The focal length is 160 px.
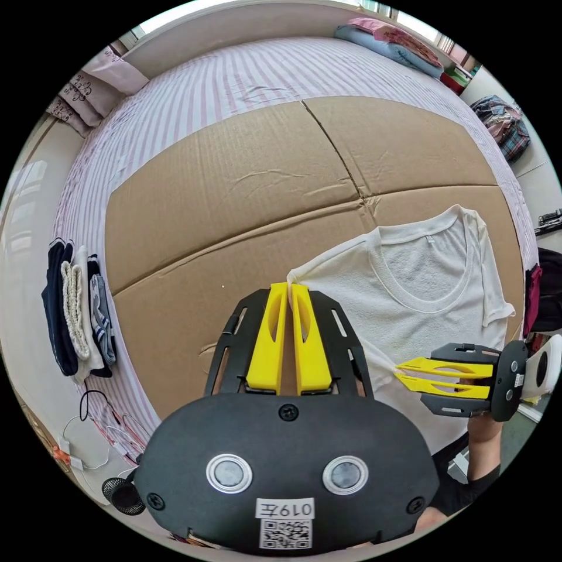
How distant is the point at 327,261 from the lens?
0.840 ft

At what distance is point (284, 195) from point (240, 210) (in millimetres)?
83

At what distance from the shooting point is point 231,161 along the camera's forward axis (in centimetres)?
27.1

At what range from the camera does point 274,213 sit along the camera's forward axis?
10.70 inches

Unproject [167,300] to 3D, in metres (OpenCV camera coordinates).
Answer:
(-0.230, 0.030, 0.283)

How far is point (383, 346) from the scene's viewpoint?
0.255 m

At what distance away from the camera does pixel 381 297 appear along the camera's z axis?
0.855ft

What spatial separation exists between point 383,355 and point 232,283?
303 mm

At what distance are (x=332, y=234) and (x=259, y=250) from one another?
0.421 feet

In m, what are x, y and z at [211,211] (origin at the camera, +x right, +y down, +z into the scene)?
(-0.135, -0.140, 0.275)

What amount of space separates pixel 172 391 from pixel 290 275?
14.80 inches

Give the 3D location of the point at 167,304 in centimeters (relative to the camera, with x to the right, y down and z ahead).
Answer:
(-23.3, 3.8, 28.3)

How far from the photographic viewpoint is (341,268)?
0.256 meters

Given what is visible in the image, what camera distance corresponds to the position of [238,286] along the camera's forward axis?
0.908 feet

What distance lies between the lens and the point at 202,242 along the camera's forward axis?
0.277 meters

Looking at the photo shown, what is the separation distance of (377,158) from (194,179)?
0.392 metres

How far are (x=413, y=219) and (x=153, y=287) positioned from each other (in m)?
0.557

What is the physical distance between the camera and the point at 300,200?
0.269 metres
